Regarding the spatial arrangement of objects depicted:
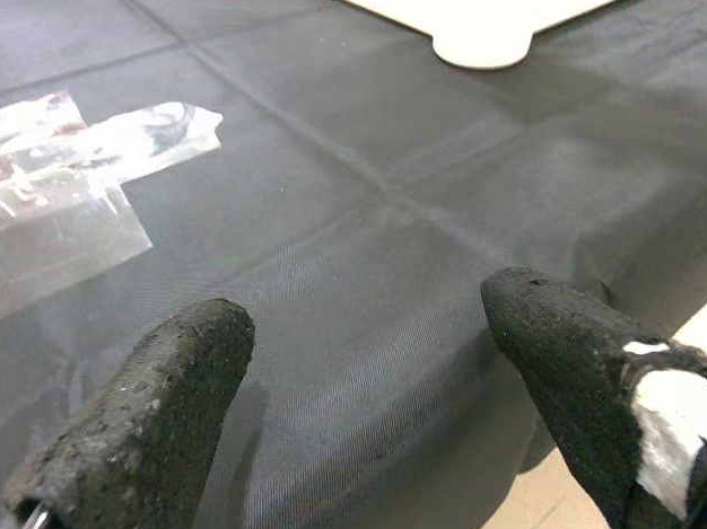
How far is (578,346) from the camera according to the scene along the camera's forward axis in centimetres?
7.0

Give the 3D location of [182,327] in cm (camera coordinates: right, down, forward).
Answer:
(-3.1, 1.1, 8.0)

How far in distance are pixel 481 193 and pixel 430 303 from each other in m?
0.060

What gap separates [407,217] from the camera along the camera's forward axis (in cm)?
17.3

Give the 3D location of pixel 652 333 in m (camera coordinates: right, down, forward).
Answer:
(0.044, 0.010, 0.065)

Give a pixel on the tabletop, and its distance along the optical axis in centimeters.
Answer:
(361, 264), 15.8 centimeters

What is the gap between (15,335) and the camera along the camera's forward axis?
5.58 inches

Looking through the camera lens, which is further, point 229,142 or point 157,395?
point 229,142

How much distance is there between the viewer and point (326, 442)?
11.8 cm

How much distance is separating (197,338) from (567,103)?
0.220m

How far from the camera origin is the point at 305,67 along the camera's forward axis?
26.0 centimetres

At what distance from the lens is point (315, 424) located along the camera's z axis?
4.77 inches

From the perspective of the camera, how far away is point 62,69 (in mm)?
270

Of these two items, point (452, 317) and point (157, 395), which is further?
point (452, 317)

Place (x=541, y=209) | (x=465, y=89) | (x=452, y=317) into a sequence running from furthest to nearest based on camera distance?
(x=465, y=89), (x=541, y=209), (x=452, y=317)

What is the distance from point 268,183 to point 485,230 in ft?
0.297

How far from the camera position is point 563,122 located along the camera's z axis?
21.3 centimetres

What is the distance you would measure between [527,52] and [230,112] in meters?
0.174
